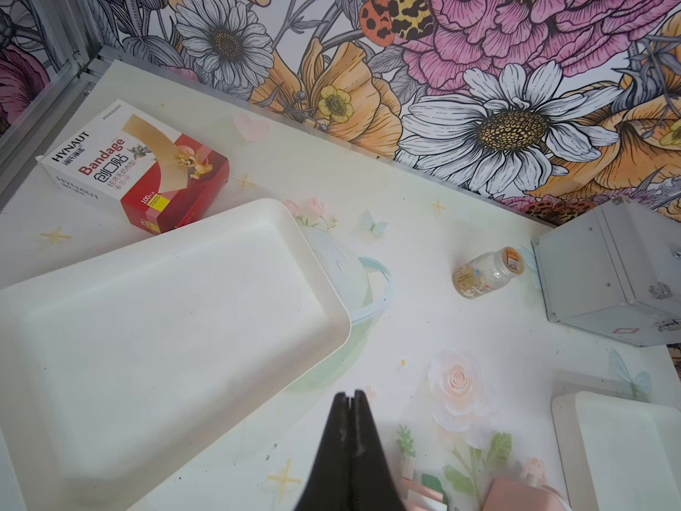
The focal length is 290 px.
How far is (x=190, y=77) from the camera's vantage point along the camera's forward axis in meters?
0.459

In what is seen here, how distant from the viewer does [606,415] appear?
1.505ft

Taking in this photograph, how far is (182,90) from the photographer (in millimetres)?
421

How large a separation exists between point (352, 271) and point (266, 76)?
0.310 meters

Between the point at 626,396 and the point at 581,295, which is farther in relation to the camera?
the point at 626,396

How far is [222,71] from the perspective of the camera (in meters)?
0.446

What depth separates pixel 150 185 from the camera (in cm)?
30.6

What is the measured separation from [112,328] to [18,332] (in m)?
0.064

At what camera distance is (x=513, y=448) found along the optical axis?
0.383 meters

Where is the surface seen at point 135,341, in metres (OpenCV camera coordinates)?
(-0.196, 0.077, 0.287)

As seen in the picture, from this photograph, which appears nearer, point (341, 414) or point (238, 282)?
point (341, 414)

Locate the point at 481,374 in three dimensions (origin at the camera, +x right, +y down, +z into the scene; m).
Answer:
(0.205, 0.161, 0.410)

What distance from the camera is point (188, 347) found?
0.299 m

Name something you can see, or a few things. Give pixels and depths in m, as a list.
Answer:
- red-and-white bandage box (139, 167): 0.309 m

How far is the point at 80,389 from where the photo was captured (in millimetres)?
261

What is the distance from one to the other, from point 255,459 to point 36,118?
1.504ft

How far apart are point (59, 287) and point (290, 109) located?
0.376 meters

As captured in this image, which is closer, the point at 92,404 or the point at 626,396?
the point at 92,404
